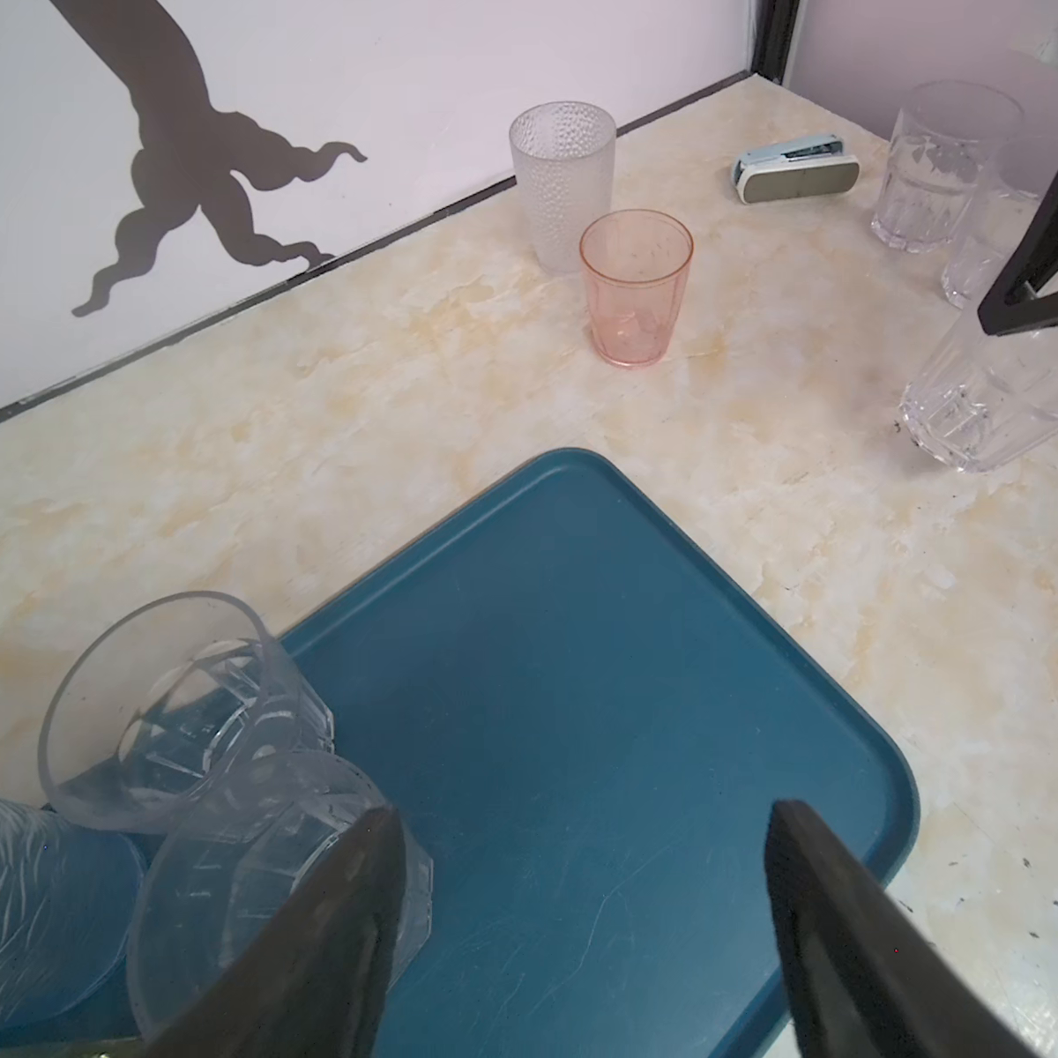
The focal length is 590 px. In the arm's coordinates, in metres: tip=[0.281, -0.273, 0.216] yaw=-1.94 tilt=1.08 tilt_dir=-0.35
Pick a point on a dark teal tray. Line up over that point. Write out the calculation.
Dark teal tray: pixel (583, 711)
Spot straight below the gripper: (597, 910)
Gap right in the picture ≈ -0.004 m
Gap up in the picture ≈ 0.080 m
Picture right, in the arm's axes = (cos(yaw), sin(yaw)) = (cos(-1.94), sin(-1.94)) = (-0.361, -0.933)
Picture up, in the arm's axes = (-sin(yaw), cos(yaw)) = (0.933, -0.361)
Move = gap right * picture right + gap up * picture up = -0.004 * (-0.361, -0.933) + 0.080 * (0.933, -0.361) = (0.076, -0.025) m
New position = tip + move = (0.281, -0.273) + (0.076, -0.025) = (0.357, -0.298) m
Distance to move = sqrt(0.076^2 + (-0.025)^2) = 0.080 m
Lined up to begin with (within 0.02 m)? 0.080 >= 0.02, so no
